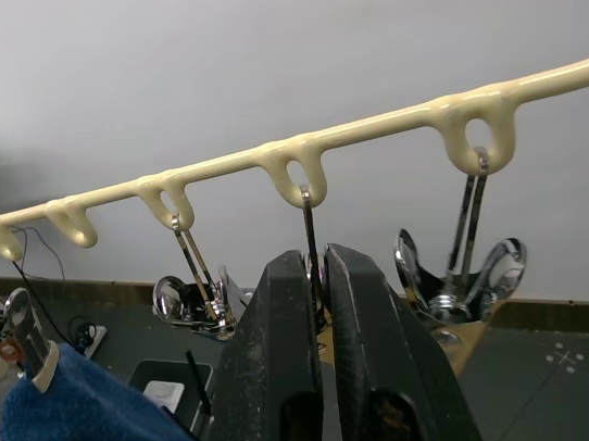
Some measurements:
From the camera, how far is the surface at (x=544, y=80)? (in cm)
10.3 cm, roughly.

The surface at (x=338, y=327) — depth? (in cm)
Approximately 7.9 cm.

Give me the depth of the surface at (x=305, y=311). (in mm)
75 mm.

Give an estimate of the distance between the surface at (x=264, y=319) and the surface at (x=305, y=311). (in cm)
Around 0.7 cm.

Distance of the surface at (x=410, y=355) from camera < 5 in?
yes

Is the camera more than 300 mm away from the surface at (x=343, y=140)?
no

